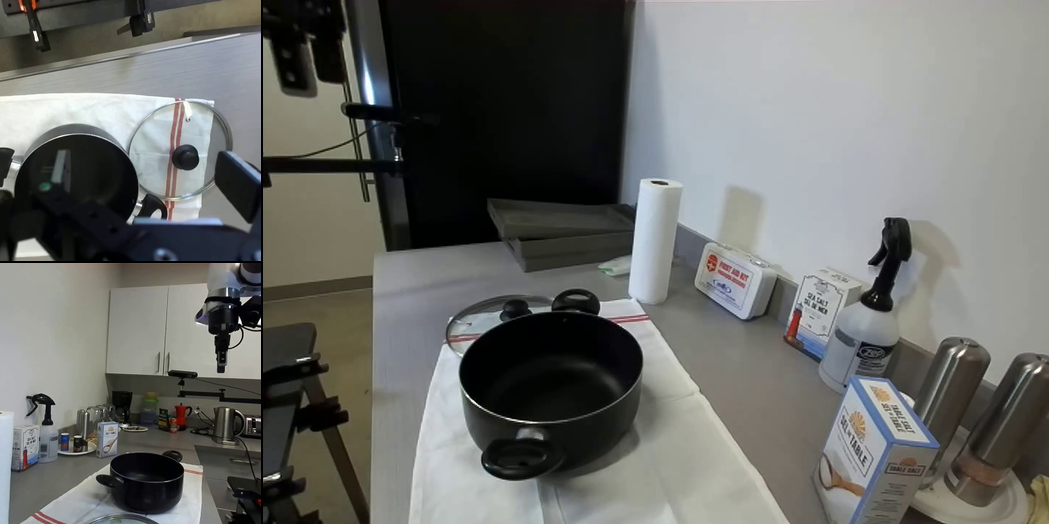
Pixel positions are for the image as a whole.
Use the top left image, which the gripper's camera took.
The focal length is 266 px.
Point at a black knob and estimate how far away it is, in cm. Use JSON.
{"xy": [186, 157], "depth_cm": 61.4}
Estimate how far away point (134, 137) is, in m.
0.613
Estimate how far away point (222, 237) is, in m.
0.091
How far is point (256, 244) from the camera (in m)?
0.077
